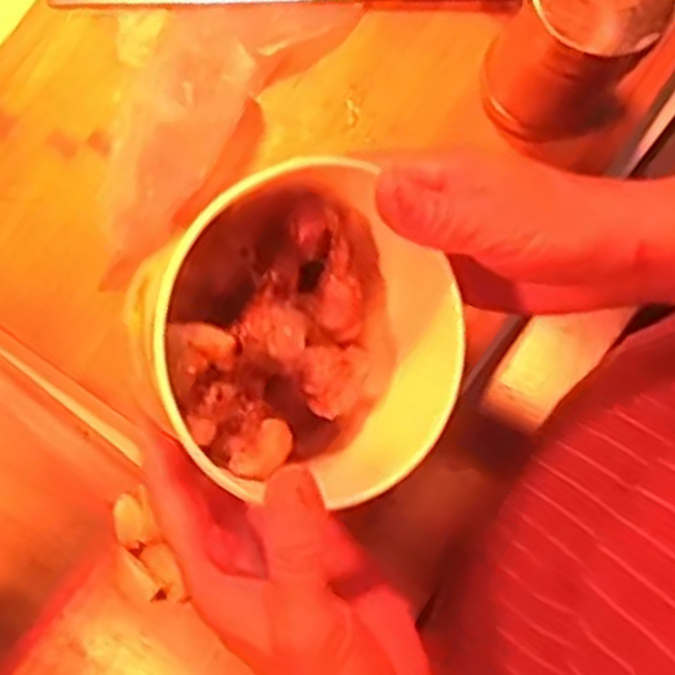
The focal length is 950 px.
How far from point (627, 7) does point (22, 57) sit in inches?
12.01

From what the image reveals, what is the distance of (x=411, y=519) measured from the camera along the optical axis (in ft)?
1.687

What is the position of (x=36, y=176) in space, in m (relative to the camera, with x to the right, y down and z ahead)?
(-0.158, -0.085, 0.484)

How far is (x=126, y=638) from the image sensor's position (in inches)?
19.52

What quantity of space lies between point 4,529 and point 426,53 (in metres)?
0.343

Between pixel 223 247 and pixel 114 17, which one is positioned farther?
pixel 114 17

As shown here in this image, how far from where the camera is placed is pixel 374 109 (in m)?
0.512

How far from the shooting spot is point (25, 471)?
1.657ft

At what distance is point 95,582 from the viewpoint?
500mm

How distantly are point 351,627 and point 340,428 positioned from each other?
0.259ft

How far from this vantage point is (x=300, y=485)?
30.8 cm

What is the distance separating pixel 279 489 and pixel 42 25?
1.054 feet

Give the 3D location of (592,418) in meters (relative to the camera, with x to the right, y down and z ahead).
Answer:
(0.107, 0.034, 0.420)

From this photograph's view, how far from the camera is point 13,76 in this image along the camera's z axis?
0.493m

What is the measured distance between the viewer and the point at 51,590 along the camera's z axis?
499 mm

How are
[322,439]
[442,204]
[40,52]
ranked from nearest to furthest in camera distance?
[442,204] < [322,439] < [40,52]

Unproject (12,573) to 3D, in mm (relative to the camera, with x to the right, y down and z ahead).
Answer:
(-174, 126, 500)

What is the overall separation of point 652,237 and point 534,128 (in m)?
0.157

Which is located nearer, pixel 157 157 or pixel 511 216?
pixel 511 216

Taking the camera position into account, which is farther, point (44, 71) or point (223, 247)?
point (44, 71)

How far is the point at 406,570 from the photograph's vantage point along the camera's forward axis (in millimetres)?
508

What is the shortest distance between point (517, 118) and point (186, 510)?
10.53 inches

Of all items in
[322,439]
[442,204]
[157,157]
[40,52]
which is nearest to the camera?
[442,204]
